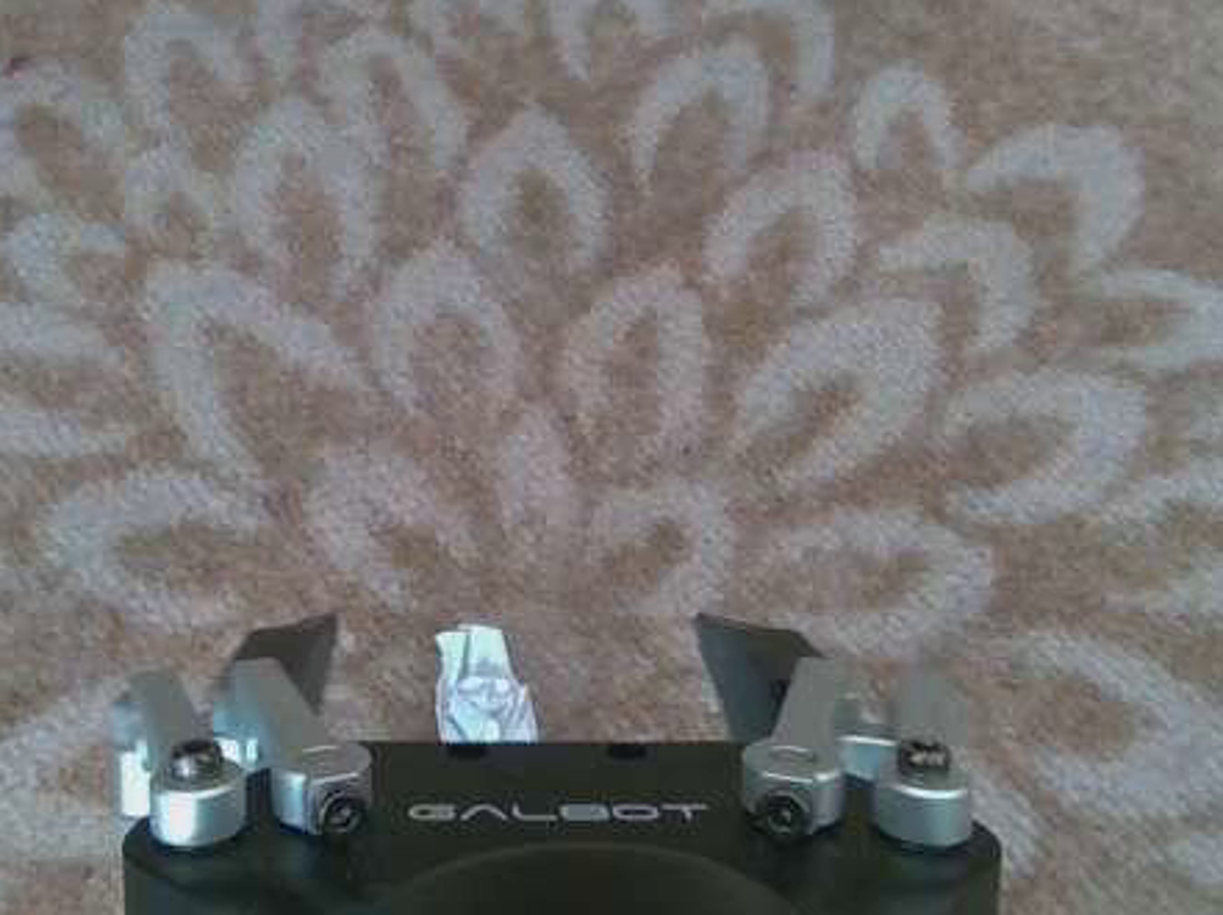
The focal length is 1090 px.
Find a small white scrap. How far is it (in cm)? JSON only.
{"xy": [486, 683], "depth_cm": 22.0}
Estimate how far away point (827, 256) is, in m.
0.291
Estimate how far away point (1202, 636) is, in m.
0.245
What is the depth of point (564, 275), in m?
0.284
